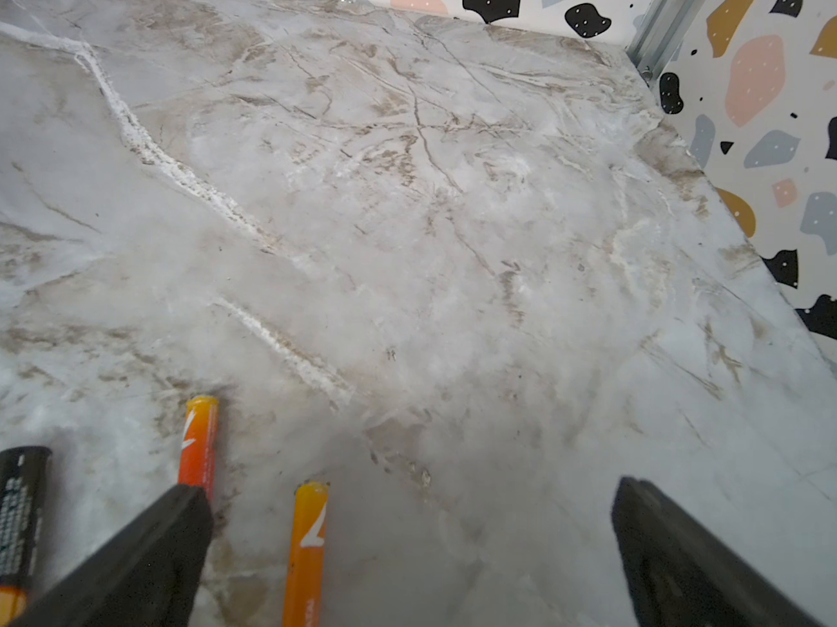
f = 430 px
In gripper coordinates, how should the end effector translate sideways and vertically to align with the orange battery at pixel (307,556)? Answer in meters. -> 0.033m left, 0.044m down
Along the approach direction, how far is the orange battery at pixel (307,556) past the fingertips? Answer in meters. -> 0.016m
